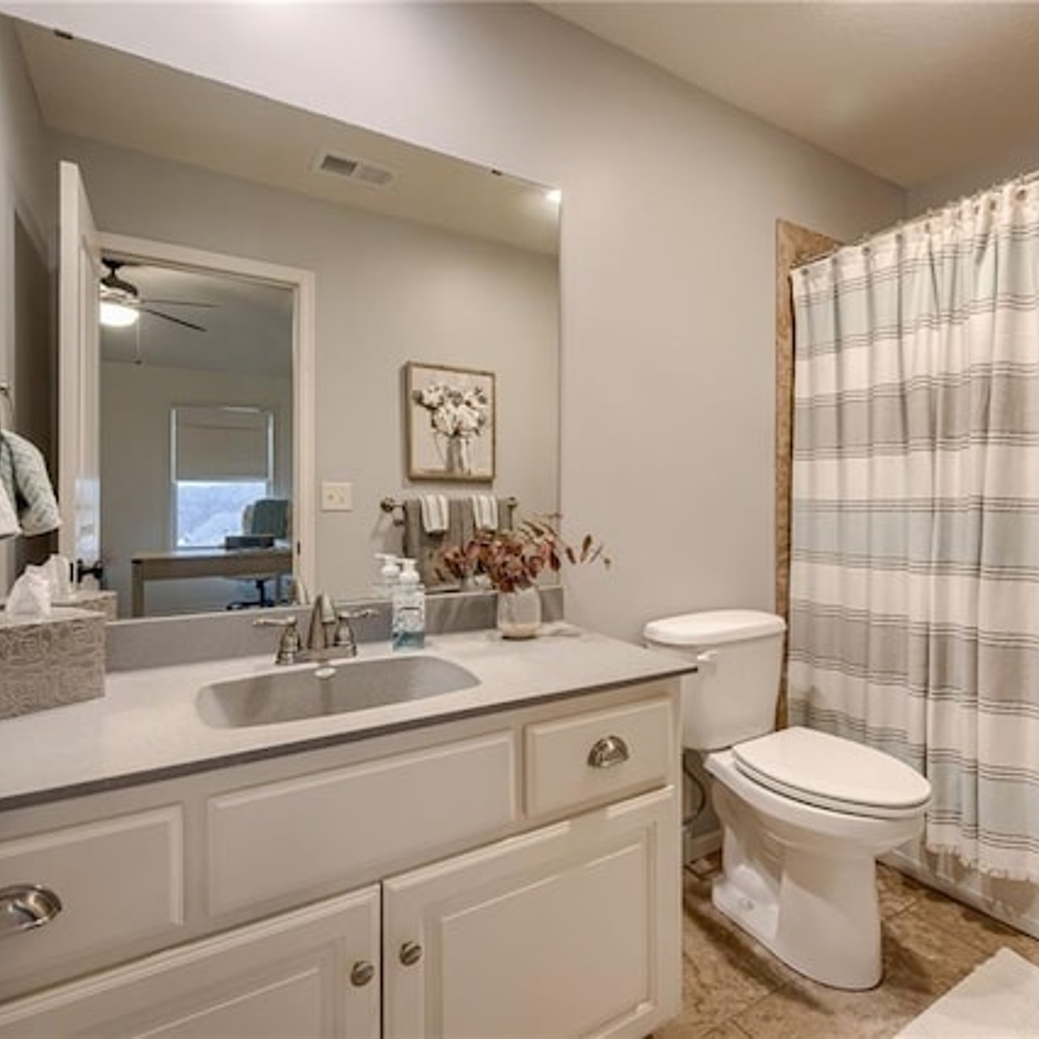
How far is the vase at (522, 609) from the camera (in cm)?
160.8
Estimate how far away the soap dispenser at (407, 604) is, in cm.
148.8
